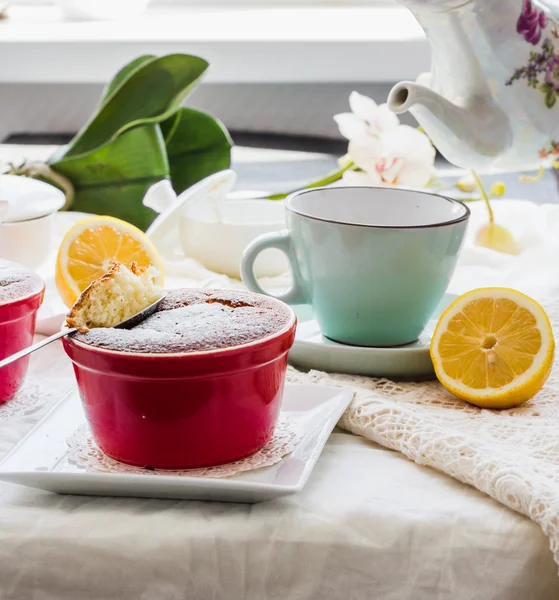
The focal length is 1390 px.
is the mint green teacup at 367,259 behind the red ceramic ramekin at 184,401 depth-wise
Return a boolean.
True

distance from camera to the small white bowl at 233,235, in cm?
Approximately 90.5 cm.

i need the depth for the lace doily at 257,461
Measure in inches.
Approximately 23.9 in.

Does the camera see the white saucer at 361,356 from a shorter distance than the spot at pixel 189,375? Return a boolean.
False

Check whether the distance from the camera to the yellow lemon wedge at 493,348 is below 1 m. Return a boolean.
True

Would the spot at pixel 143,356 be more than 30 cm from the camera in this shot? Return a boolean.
True

